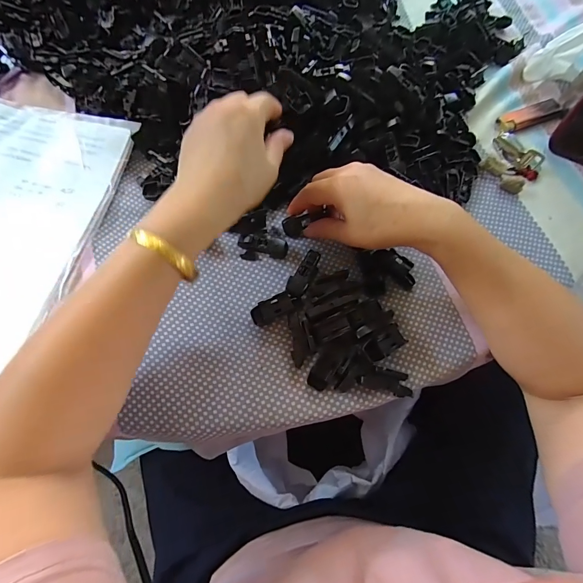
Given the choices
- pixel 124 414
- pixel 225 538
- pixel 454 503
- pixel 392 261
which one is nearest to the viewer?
pixel 124 414

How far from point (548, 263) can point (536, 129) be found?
185 mm

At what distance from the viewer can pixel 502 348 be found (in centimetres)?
29.0

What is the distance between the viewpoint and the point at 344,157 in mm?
343

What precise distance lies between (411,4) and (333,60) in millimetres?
247

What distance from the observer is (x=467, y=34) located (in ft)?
1.386

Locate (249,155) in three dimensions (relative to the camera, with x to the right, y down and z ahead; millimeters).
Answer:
(-29, -94, 237)

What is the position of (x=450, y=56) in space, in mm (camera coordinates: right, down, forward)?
(191, -282, 413)

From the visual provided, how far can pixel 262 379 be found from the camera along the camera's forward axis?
29.3 centimetres

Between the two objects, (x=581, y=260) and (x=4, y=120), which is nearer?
(x=581, y=260)

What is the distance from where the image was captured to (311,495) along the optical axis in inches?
18.36

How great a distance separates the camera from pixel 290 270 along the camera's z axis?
1.074 feet

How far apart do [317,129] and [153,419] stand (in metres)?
0.304

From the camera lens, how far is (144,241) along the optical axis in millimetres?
220

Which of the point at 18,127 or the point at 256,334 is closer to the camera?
the point at 256,334

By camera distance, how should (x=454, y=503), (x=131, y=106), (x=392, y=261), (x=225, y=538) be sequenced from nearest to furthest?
(x=392, y=261), (x=131, y=106), (x=225, y=538), (x=454, y=503)

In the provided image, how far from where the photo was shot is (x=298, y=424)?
0.930 ft

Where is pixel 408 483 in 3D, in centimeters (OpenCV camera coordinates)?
(19.5, 32.1, 57.4)

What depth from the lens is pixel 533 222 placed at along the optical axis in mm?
350

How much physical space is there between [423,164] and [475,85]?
0.597ft

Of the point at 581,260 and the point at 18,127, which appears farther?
the point at 18,127

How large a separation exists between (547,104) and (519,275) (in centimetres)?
27.3

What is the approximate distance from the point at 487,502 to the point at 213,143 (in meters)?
0.576
